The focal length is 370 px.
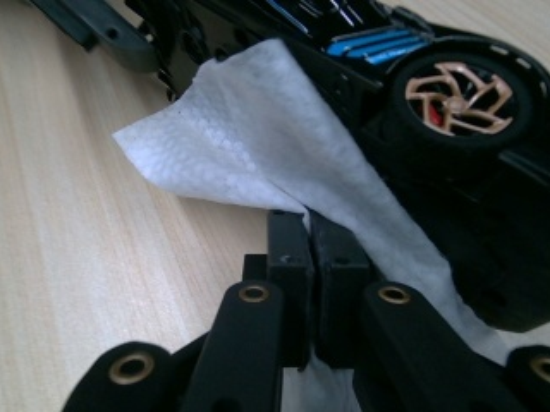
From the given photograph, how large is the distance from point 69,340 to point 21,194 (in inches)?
2.48

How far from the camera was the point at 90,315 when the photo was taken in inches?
4.41

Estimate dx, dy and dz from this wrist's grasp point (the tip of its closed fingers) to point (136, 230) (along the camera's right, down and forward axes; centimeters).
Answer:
(-5.3, 0.2, 1.4)

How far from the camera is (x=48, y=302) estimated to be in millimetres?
115

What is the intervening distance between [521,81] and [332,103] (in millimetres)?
36

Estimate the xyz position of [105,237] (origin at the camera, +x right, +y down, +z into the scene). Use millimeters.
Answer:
(-58, 11, 126)

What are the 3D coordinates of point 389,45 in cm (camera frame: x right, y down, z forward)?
(2.1, -3.0, 7.0)

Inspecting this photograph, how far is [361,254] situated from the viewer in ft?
0.245

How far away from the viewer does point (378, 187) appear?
0.255ft

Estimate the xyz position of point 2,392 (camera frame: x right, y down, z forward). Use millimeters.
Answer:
(-77, 52, 102)

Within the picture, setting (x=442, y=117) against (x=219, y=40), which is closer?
(x=442, y=117)

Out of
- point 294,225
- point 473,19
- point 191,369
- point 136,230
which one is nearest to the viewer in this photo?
point 191,369

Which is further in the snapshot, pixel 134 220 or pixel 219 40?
pixel 134 220

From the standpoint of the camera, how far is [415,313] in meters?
0.062

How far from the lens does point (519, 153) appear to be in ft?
0.222

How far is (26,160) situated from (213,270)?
3.66 inches

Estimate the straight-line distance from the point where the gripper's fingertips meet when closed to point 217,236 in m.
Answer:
0.027

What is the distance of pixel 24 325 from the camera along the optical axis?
111mm

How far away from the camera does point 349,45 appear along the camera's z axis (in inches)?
2.83

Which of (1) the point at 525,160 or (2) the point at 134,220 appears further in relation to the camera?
(2) the point at 134,220

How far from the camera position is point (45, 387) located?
4.02 inches

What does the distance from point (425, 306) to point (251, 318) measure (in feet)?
0.097

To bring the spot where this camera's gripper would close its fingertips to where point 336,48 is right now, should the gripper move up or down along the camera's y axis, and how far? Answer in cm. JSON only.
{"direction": "up", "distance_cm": 3.7}

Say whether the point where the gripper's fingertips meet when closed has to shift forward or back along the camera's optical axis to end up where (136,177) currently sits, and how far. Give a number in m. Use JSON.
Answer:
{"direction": "forward", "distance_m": 0.025}

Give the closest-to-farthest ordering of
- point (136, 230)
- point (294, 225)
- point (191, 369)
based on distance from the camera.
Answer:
1. point (191, 369)
2. point (294, 225)
3. point (136, 230)

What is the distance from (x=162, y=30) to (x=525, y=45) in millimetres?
149

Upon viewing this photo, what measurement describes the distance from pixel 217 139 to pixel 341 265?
0.154 ft
